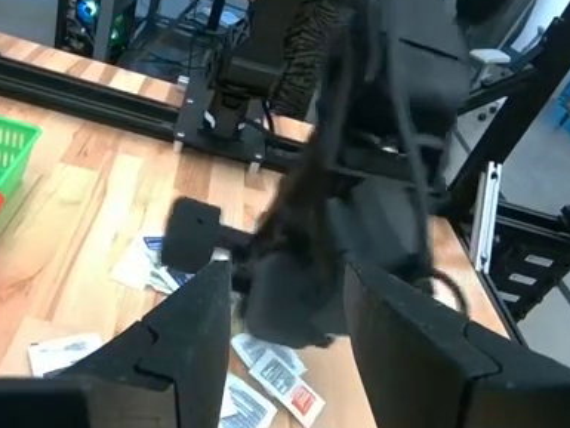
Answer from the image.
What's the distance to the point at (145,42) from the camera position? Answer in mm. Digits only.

2552

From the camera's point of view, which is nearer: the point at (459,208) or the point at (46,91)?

point at (46,91)

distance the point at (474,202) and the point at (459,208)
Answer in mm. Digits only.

23

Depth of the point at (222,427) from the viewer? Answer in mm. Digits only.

351

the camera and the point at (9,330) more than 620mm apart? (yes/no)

no

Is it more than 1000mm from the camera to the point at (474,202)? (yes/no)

no

